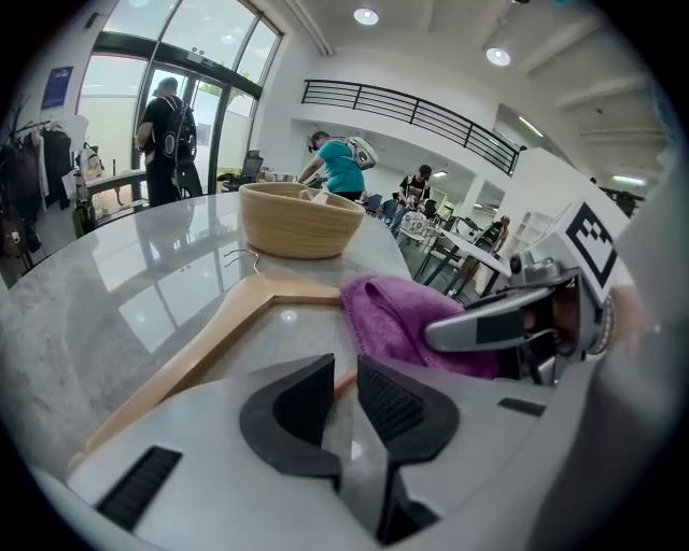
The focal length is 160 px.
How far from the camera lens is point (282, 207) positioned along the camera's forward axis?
197 millimetres

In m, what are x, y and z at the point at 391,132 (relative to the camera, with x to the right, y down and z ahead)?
(1.191, -3.568, 3.206)

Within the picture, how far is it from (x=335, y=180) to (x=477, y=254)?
5.049 feet

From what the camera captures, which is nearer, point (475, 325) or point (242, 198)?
point (475, 325)

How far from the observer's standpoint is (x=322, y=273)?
24.2 cm

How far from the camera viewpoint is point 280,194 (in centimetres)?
29.7

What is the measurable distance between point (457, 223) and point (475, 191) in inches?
57.81

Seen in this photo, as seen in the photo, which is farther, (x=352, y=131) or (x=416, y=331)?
(x=352, y=131)

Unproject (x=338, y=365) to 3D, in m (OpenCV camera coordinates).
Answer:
(-0.004, 0.076, 0.127)

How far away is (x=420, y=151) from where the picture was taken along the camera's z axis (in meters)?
3.462

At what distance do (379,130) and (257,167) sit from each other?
3.063 m

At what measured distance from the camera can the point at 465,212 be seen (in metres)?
3.699

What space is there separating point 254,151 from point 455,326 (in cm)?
400.5

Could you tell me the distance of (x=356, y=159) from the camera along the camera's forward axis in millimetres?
1502

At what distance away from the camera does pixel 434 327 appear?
11.6cm

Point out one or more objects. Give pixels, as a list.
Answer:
- pale wooden hanger (216,333)

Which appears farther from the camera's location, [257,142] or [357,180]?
[257,142]

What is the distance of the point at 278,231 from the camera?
219 millimetres
